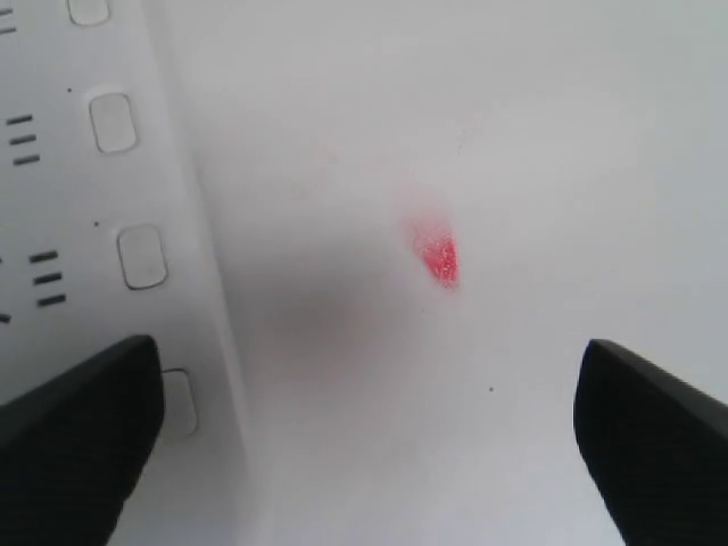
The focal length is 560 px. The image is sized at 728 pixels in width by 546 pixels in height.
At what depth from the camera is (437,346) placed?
0.191 metres

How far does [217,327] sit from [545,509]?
0.121 metres

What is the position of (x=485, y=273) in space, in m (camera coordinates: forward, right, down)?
(0.196, 0.043, 0.008)

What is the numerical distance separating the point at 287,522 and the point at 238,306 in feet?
0.229

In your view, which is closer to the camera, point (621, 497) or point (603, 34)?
point (621, 497)

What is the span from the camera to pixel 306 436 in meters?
0.182

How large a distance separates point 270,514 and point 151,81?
13.8 cm

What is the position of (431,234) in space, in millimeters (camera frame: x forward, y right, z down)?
(197, 24, -5)

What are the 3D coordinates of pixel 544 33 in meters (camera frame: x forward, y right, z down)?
(0.214, 0.069, -0.082)

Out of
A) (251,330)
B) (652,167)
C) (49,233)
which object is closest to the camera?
(49,233)

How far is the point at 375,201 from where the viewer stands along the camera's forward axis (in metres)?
0.198

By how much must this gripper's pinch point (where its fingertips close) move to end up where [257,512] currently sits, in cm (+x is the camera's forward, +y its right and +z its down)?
(4.0, -3.1, 4.1)

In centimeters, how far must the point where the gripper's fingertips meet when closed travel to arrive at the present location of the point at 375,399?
6.8

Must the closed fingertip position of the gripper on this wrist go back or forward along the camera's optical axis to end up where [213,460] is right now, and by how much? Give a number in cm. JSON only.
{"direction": "forward", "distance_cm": 3.2}

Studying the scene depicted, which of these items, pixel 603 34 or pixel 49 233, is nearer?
pixel 49 233

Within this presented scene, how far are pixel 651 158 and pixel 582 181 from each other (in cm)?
2.8

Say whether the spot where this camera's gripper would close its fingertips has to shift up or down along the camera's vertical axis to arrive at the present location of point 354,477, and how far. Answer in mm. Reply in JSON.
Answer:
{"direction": "down", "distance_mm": 39}

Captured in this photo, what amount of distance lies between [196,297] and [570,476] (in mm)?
133

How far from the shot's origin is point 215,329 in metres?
0.160

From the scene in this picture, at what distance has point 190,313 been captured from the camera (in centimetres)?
15.8

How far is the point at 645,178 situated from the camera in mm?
207

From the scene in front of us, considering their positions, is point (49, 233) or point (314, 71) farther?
point (314, 71)

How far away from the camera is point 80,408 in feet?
0.294

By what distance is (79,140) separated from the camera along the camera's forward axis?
164 mm

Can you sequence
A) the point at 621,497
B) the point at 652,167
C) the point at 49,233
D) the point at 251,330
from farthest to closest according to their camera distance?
the point at 652,167 → the point at 251,330 → the point at 49,233 → the point at 621,497

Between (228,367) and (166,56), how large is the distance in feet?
0.359

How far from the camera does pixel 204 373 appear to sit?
0.513ft
